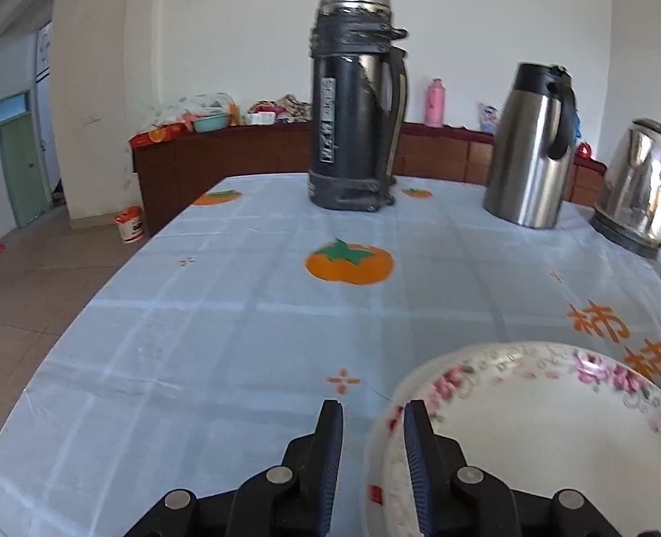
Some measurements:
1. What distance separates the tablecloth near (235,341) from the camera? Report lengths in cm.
The camera is 24.3 centimeters from the tablecloth near (235,341).
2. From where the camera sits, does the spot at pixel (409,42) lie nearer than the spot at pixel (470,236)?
no
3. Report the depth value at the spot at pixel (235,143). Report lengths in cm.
It's about 209.7 centimeters away.
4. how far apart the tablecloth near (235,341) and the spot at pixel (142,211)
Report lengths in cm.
Roughly 286.1 centimeters in a straight line.
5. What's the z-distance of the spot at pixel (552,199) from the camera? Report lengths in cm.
About 42.9 centimeters.
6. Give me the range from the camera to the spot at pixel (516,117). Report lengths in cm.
40.8 centimeters or so.
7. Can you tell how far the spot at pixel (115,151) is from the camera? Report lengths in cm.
Approximately 257.6 centimeters.
